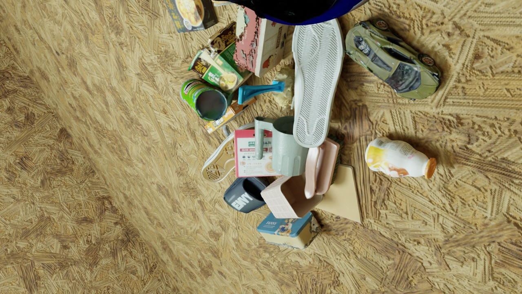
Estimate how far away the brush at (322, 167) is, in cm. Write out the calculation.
Edges: (327, 137), (312, 197)
True span across the line of sight ≈ 12.7 cm
Apparent span = √((327 − 312)² + (197 − 137)²) = 62 px
Focal length ≈ 370 px
Distance from the camera = focal length × true span ÷ apparent span = 370 × 12.7 ÷ 62 = 75.8 cm
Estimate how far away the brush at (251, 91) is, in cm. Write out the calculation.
Edges: (238, 88), (293, 88)
True span across the line of sight ≈ 9.5 cm
Apparent span = 293 − 238 = 55 px
Distance from the camera = focal length × true span ÷ apparent span = 370 × 9.5 ÷ 55 = 63.9 cm
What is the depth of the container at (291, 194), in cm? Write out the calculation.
Edges: (267, 206), (304, 174)
True span across the line of sight ≈ 11.5 cm
Apparent span = √((304 − 267)² + (206 − 174)²) = 49 px
Distance from the camera = focal length × true span ÷ apparent span = 370 × 11.5 ÷ 49 = 86.8 cm
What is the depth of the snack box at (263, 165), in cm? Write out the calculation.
Edges: (253, 128), (253, 176)
True span across the line of sight ≈ 11.0 cm
Apparent span = 176 − 128 = 48 px
Distance from the camera = focal length × true span ÷ apparent span = 370 × 11.0 ÷ 48 = 84.8 cm
